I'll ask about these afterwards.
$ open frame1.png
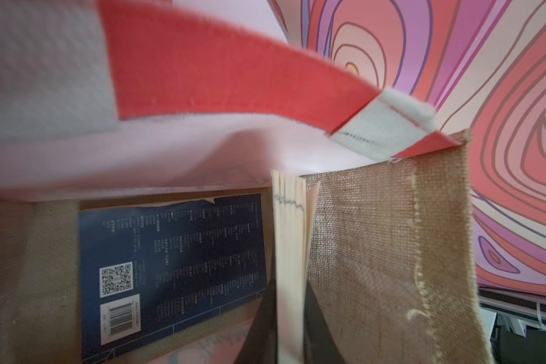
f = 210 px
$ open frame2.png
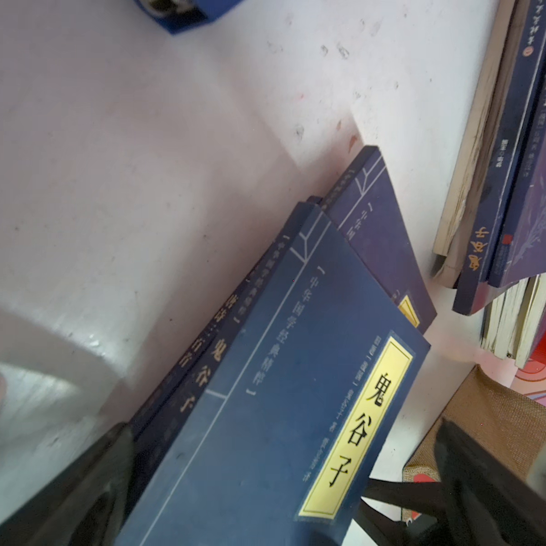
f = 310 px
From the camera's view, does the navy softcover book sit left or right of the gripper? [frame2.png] right
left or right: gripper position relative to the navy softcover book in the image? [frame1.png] right
